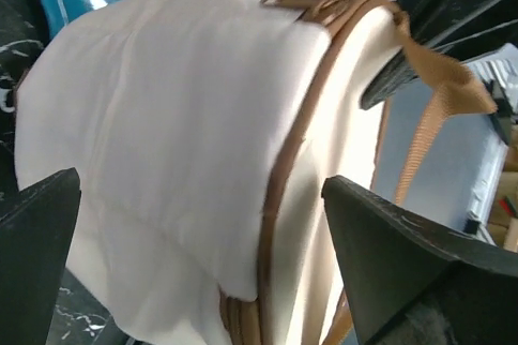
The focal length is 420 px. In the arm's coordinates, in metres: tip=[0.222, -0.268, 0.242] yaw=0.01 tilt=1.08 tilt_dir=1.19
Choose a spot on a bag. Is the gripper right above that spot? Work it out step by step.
Bag: pixel (199, 100)
Spot straight below the gripper: (203, 184)
Error right in the picture ≈ -0.005 m
Error up in the picture ≈ 0.030 m
Picture right, in the arm's axes = (cos(yaw), sin(yaw)) = (cos(0.01), sin(0.01)) = (1.000, 0.010)
Picture up, in the arm's axes = (-sin(yaw), cos(yaw)) = (-0.010, 1.000)
Move = error right × picture right + error up × picture up = -0.005 × (1.000, 0.010) + 0.030 × (-0.010, 1.000) = (-0.005, 0.030) m
Target = tip + move = (0.222, -0.268) + (-0.005, 0.030) = (0.217, -0.238) m
Distance to move = √((-0.005)² + 0.030²) = 0.030 m
Lined up (within 0.02 m)? 0.030 ≥ 0.02, so no
